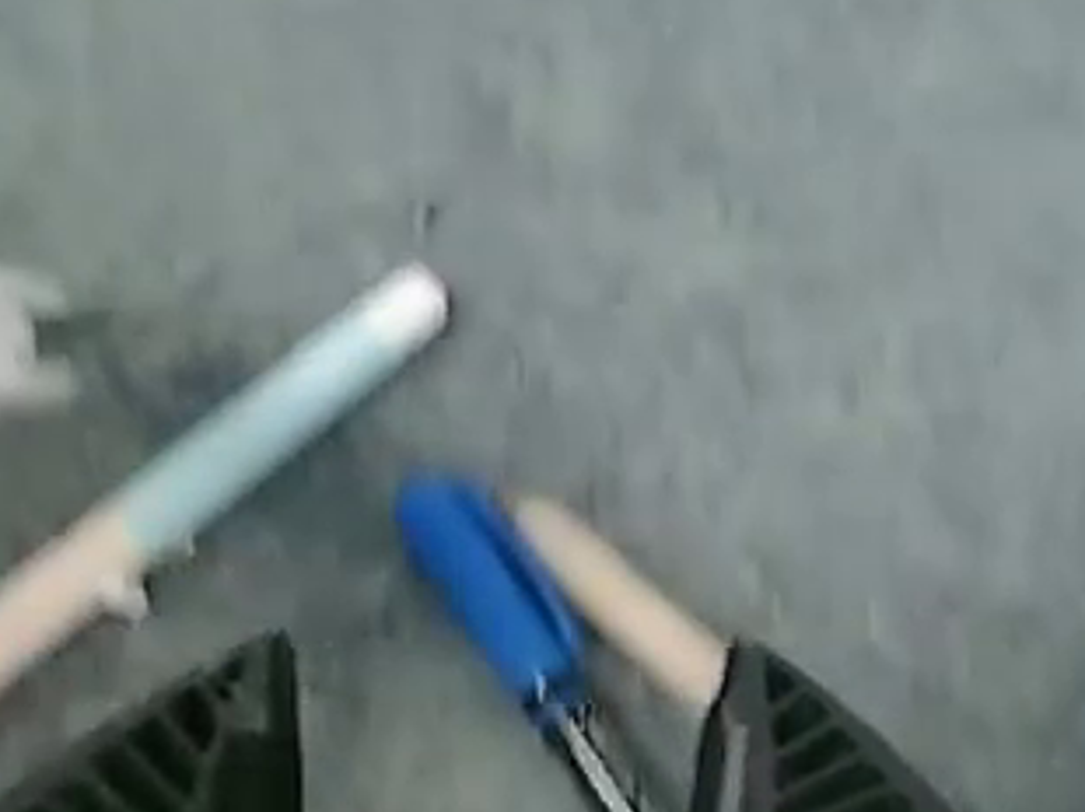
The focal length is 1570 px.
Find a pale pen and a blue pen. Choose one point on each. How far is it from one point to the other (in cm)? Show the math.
Pale pen: at (141, 512), depth ≈ 26.8 cm
Blue pen: at (488, 575), depth ≈ 25.2 cm
Gap across the image ≈ 5.9 cm
Depth gap = 26.8 − 25.2 = 1.6 cm
Total distance = √(gap across the image² + depth gap²) = √(5.9² + 1.6²) = 6.1 cm
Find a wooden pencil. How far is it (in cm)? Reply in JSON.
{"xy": [617, 596], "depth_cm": 26.1}
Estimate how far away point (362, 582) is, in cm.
27.0
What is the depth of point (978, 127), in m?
0.306
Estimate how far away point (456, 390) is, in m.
0.285
